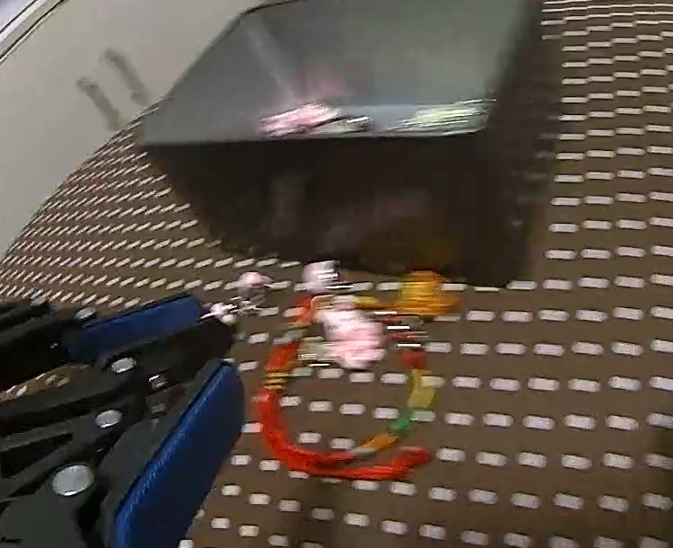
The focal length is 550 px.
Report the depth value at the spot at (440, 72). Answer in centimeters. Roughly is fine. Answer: 23 centimeters from the camera.
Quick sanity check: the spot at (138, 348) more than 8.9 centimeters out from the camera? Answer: yes
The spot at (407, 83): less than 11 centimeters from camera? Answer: no
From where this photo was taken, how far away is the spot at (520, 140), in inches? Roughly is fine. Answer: Depth: 6 inches.
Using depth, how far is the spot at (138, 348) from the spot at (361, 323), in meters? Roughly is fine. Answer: It's about 0.08 meters.
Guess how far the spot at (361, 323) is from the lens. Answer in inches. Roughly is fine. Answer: The depth is 7 inches.
